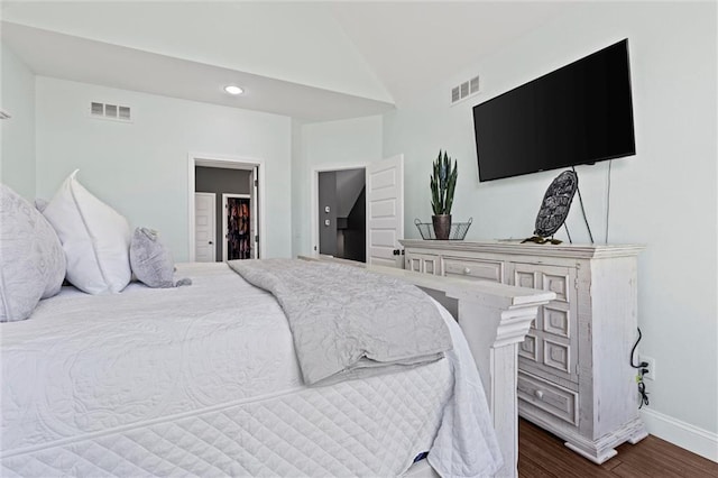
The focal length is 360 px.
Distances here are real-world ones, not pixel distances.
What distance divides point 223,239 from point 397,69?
4920 millimetres

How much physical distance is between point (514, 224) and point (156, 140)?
11.8 feet

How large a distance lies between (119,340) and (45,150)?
3.68 metres

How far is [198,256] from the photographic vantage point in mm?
6902

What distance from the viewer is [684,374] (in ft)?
6.07

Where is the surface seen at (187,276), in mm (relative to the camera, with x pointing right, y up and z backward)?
(-869, -191, -1843)

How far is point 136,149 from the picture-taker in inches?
147

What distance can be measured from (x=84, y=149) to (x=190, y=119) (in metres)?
1.03

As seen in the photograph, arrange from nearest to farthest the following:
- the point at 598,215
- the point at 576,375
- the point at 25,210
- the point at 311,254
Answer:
1. the point at 25,210
2. the point at 576,375
3. the point at 598,215
4. the point at 311,254

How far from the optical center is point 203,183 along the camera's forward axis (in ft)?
23.1

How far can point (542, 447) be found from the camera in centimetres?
179

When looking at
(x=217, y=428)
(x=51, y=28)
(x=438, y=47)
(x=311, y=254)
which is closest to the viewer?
(x=217, y=428)

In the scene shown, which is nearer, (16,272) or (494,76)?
(16,272)

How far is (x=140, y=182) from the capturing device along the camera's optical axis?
377cm

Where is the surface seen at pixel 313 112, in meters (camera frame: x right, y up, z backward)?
(-0.54, 1.51, -4.35)

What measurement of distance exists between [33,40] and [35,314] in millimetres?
2951

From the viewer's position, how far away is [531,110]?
254 cm

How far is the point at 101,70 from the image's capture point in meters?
3.21

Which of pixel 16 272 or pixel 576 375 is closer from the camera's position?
pixel 16 272

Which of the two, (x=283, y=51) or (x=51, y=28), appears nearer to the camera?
(x=51, y=28)

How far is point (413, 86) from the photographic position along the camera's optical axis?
383cm

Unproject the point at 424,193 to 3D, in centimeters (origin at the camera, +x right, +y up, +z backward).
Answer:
(70, 48, -386)

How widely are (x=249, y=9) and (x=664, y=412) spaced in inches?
166
